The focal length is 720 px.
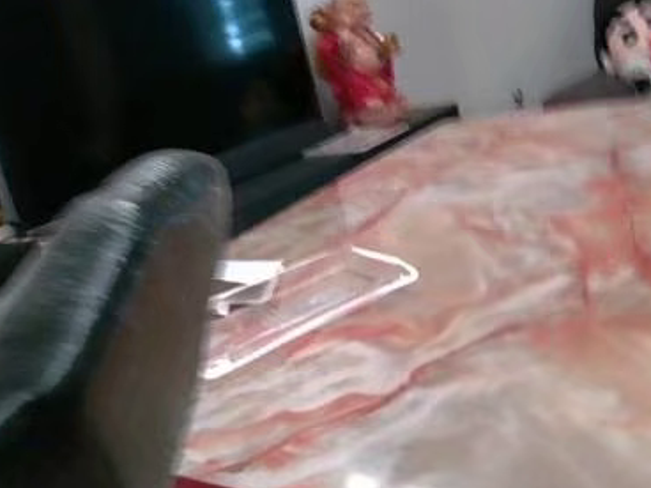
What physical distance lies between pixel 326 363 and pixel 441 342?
7.0cm

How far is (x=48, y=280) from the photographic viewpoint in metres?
0.065

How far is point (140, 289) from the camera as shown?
68mm

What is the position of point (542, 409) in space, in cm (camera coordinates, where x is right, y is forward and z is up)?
(10.5, 34.3, -8.0)

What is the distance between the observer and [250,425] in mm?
394

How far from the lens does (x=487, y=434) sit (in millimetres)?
335

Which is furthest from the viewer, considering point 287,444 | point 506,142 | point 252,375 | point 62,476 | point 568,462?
point 506,142

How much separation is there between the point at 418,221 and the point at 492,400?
317mm

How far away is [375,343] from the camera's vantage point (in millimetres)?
447

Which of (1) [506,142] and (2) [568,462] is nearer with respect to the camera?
(2) [568,462]

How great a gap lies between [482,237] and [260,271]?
7.13 inches

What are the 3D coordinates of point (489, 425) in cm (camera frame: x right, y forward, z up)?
(7.8, 34.2, -8.7)

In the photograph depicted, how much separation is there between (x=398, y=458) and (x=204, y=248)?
26.9cm

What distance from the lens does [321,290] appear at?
0.548m

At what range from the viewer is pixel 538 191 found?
66.9 cm

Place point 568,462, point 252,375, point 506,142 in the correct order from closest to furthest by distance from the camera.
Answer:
point 568,462
point 252,375
point 506,142

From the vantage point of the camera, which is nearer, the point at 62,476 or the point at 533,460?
the point at 62,476

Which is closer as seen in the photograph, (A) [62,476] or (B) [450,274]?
(A) [62,476]

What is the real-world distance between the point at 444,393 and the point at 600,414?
0.082 m

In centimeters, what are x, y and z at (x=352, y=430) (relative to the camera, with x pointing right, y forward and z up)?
(1.4, 36.4, -9.3)

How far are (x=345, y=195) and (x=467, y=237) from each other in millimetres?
257

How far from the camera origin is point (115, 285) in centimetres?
6.5

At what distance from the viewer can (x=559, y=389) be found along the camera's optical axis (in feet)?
1.161
